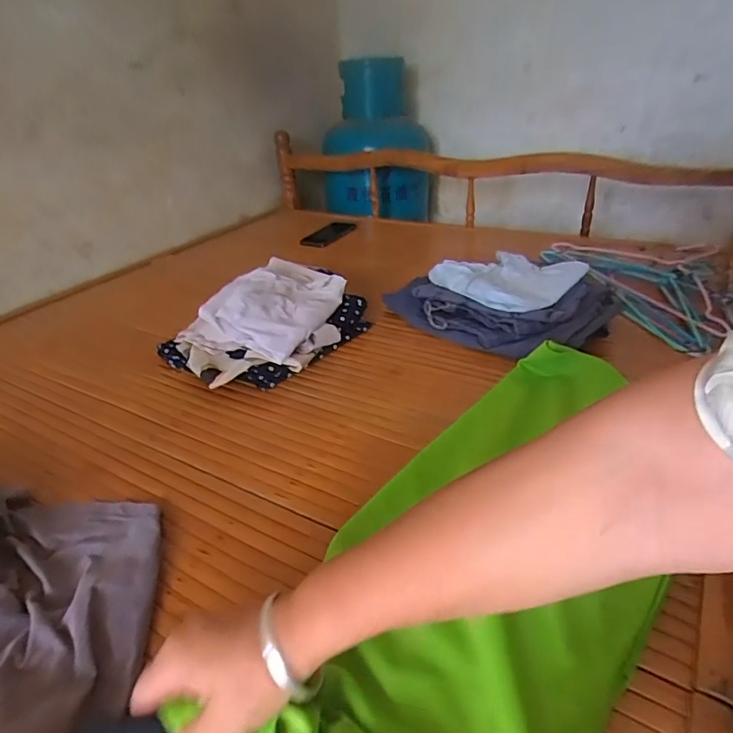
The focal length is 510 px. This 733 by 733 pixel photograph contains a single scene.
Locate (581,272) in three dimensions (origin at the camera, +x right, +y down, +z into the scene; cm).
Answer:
(32.8, -14.4, 78.0)

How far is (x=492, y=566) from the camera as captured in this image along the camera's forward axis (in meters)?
0.265

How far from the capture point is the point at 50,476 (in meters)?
0.566

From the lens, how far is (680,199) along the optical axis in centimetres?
137.5

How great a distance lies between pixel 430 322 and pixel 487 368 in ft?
0.445

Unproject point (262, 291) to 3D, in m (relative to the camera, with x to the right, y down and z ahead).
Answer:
(-0.150, -0.108, 0.737)

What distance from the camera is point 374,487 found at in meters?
0.522

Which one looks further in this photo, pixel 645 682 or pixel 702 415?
pixel 645 682

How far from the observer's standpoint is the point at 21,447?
61.9 cm

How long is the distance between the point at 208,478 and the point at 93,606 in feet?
0.559

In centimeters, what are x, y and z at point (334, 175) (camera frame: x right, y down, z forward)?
(-9.7, -58.6, 156.8)

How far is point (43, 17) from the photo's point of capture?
0.937 m

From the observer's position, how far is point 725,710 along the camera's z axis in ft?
1.072

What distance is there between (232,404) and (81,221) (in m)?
0.726

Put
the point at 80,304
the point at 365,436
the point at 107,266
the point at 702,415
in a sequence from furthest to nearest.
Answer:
the point at 107,266 → the point at 80,304 → the point at 365,436 → the point at 702,415

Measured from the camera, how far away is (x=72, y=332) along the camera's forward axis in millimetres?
887

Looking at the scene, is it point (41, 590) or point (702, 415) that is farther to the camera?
point (41, 590)

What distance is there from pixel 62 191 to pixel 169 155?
297 millimetres

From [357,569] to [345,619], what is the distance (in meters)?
0.027

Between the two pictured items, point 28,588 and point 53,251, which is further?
point 53,251

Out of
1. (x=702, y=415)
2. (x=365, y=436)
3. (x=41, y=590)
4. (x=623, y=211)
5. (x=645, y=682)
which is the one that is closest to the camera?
(x=702, y=415)

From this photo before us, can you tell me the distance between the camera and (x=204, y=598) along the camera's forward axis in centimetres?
42.7

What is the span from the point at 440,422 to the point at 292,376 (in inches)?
8.76
